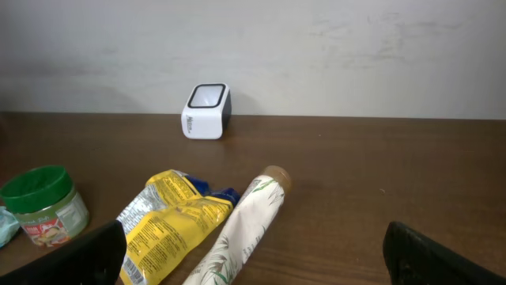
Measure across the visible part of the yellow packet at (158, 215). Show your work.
Actual size: about 9.6 cm
Edges: (139, 195), (191, 249)
Apparent size = sqrt((191 - 139)^2 + (249 - 195)^2) = 75 px
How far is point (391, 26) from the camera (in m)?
0.492
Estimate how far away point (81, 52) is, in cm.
68.6
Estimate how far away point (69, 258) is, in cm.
6.8
